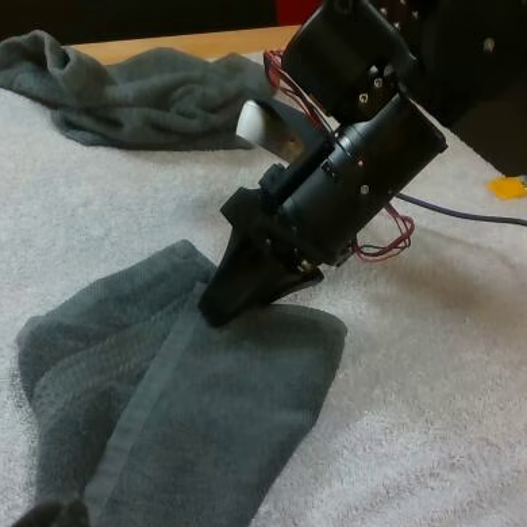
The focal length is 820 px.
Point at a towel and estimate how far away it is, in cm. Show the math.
Position in the image: (173, 418)
Opposite edges: (19, 363), (257, 505)
Span in pixels = √((257 - 19)² + (505 - 363)²) = 277 px
Physical span ≈ 16.7 cm
Depth = focal length × physical span / span in pixels = 820 × 16.7 / 277 = 49.4 cm
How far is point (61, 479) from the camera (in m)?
0.45
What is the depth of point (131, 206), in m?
0.64
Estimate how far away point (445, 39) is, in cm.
41.8
